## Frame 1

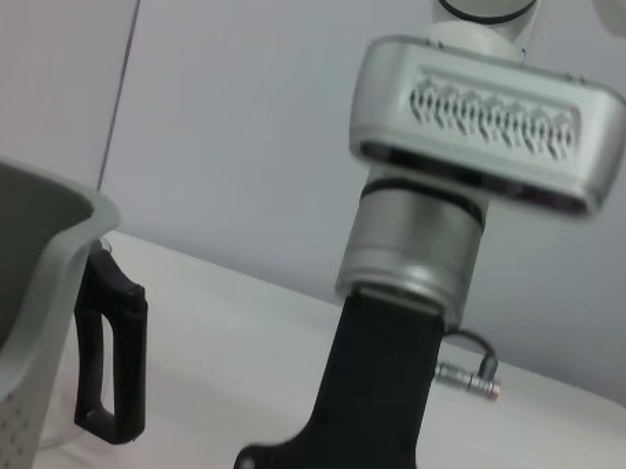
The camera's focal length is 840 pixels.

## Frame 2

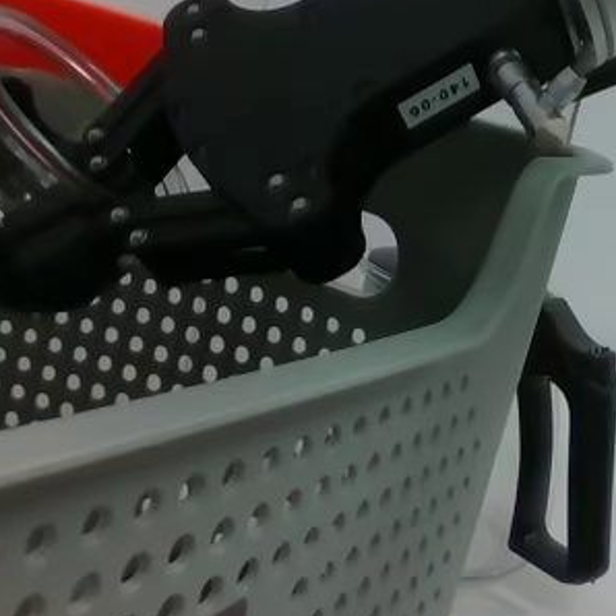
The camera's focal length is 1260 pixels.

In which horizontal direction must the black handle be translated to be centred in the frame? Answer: Left.
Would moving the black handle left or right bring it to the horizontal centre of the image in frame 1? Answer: Right.
